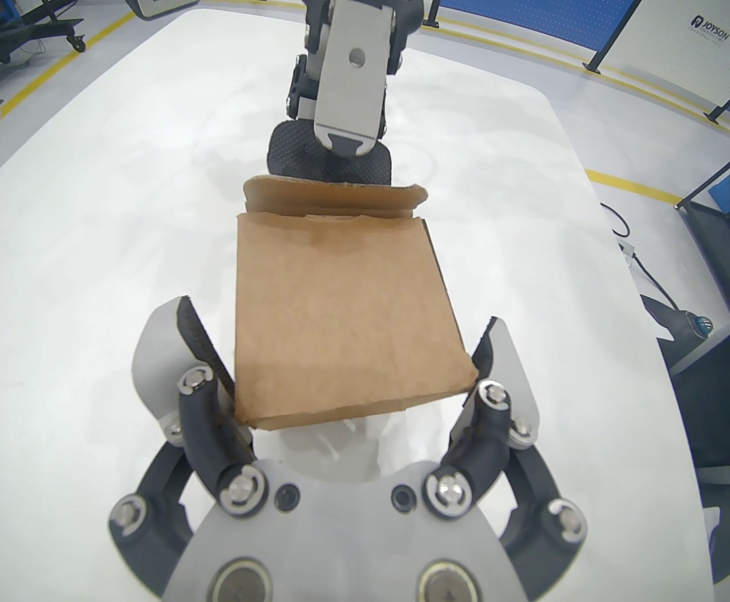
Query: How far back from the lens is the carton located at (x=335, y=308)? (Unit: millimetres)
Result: 96 millimetres
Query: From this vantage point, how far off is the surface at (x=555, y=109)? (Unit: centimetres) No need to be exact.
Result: 171 centimetres
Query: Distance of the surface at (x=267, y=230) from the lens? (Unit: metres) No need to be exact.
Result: 0.11 metres
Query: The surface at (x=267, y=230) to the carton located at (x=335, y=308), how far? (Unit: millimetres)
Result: 43 millimetres
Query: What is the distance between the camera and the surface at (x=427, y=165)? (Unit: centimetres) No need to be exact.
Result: 28 centimetres
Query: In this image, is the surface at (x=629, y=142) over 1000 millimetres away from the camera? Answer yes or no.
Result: yes
